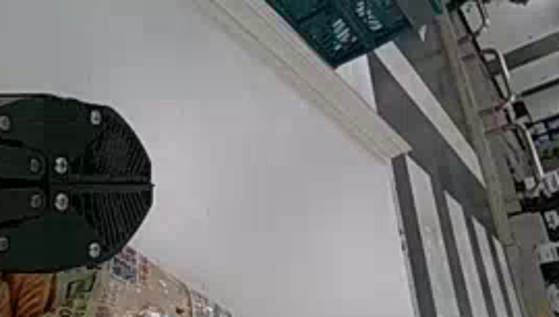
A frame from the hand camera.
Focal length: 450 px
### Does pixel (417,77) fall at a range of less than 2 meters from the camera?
No.

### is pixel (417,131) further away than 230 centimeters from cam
Yes.

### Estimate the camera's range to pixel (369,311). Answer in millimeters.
That's 479 millimeters.

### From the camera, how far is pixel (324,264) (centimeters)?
43.8 centimeters or so.

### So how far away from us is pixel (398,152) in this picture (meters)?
0.674 meters from the camera.

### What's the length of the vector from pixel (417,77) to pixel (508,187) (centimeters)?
Around 300.8 centimeters, point to point.

